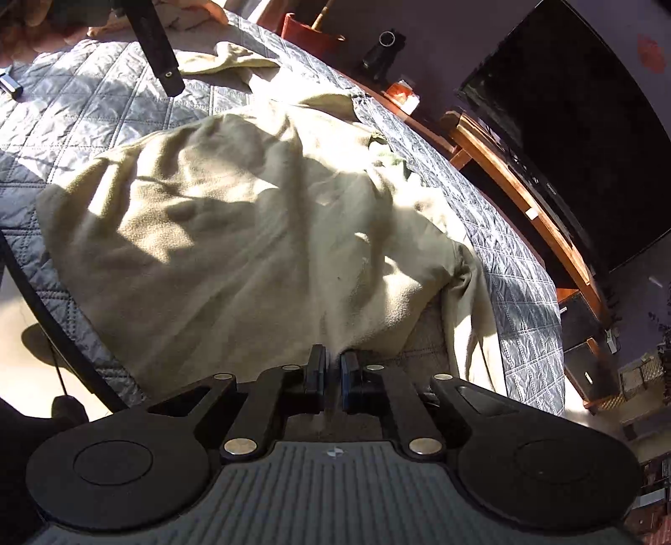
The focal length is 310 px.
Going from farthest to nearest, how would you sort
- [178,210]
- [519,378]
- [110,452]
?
1. [519,378]
2. [178,210]
3. [110,452]

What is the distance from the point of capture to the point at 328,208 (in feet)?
1.029

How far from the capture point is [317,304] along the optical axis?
24.7 cm

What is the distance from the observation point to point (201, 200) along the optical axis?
0.240 m

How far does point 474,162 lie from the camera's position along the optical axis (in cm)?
98.1

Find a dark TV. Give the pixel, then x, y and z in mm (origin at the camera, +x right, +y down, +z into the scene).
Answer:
(579, 139), at (904, -528, 798)

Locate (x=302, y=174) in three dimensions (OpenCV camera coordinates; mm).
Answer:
(-34, -116, 323)

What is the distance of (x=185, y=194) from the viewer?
233 mm

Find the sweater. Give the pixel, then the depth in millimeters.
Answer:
[235,234], 241 millimeters

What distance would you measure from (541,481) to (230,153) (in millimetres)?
326

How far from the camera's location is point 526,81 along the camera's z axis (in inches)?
30.59

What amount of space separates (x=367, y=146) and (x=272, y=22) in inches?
41.91

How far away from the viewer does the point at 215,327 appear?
197mm

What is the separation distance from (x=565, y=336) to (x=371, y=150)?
52.80 inches

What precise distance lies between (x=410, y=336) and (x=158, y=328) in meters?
0.218

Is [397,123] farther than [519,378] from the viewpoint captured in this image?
Yes

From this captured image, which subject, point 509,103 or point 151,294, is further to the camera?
point 509,103

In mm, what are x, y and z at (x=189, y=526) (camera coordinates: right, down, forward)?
(-23, 38, 34)

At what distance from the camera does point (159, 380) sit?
0.163 m
